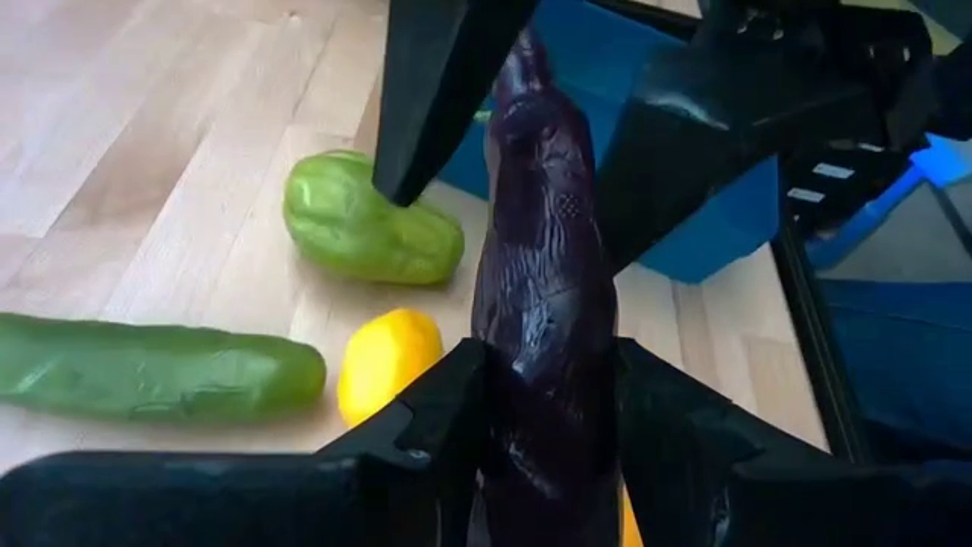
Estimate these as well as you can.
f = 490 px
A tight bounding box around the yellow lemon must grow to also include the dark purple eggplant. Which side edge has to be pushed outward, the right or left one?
right
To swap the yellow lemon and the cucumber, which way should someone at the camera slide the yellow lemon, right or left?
left
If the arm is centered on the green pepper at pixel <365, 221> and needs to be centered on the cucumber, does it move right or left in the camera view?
left
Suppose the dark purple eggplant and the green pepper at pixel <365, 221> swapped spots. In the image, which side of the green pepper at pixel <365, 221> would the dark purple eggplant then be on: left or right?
left
